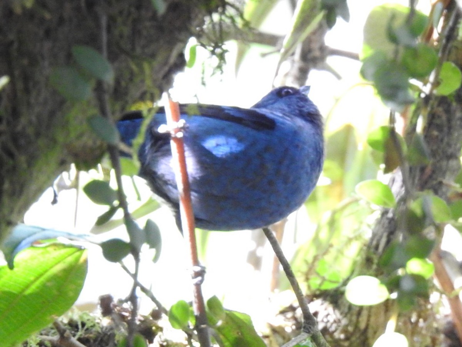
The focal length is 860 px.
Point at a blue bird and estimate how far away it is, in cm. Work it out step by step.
Location: (238, 159)
Opposite edges: (141, 168), (322, 150)
Span in the image = sqrt((322 - 141)^2 + (168 - 150)^2) = 182 px
Real span ≈ 9.2 cm
Distance = focal length * real span / span in the image = 860 * 9.2 / 182 = 43.5 cm
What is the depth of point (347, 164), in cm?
57.8
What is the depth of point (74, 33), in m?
0.286
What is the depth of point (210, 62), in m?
0.350
